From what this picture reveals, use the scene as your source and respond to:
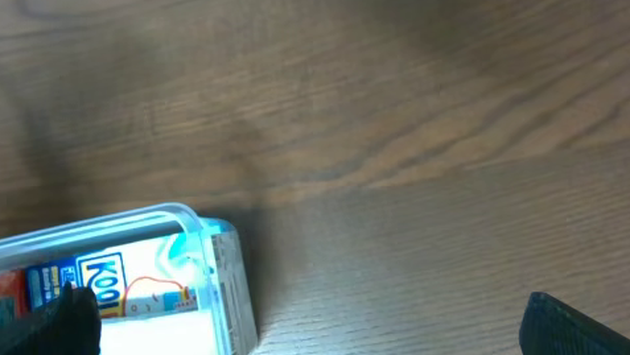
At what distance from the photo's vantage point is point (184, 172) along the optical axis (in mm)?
365

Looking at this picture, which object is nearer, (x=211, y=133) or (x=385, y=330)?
(x=385, y=330)

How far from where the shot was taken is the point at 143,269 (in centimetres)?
32.9

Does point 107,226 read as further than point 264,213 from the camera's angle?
No

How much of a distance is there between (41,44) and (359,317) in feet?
1.277

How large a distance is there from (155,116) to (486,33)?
0.283 m

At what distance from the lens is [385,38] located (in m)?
0.342

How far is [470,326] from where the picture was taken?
31.3 centimetres

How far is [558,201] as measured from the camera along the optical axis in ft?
1.011

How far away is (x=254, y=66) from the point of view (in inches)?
14.23

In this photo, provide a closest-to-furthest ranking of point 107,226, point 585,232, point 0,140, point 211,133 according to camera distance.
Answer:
point 107,226
point 585,232
point 211,133
point 0,140

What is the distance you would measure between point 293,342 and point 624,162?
0.899ft

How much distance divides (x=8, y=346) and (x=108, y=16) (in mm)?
400

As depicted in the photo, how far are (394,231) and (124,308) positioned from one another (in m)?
0.216

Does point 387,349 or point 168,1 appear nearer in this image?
point 387,349

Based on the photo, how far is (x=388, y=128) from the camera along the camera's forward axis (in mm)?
335

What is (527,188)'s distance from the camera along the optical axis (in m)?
0.313

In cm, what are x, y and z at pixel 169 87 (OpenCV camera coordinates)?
(-12.8, -8.0, 37.5)

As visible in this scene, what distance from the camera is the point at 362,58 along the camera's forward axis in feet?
1.130

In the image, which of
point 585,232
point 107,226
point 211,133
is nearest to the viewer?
point 107,226

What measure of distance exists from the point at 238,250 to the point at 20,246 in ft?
0.494

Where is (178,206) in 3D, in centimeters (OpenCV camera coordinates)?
(-8.5, 1.8, 26.6)

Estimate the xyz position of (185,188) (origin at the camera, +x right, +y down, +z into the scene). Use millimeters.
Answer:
(-110, 9, 363)
